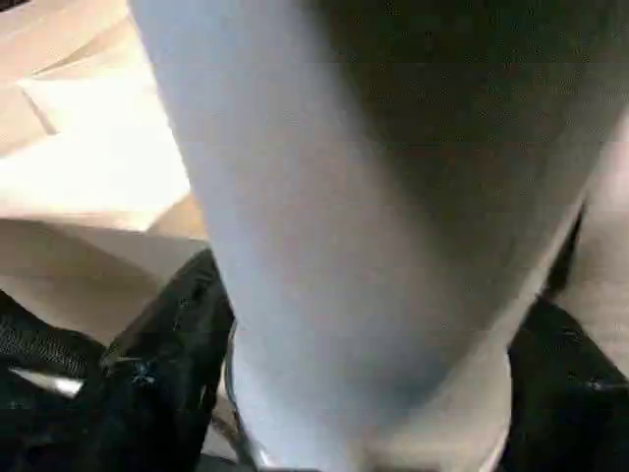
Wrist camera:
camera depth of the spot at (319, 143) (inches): 1.7
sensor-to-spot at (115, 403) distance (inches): 2.4
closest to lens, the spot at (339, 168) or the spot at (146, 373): spot at (339, 168)
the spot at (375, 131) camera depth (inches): 1.6
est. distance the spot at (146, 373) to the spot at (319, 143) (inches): 2.0
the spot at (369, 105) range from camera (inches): 1.6
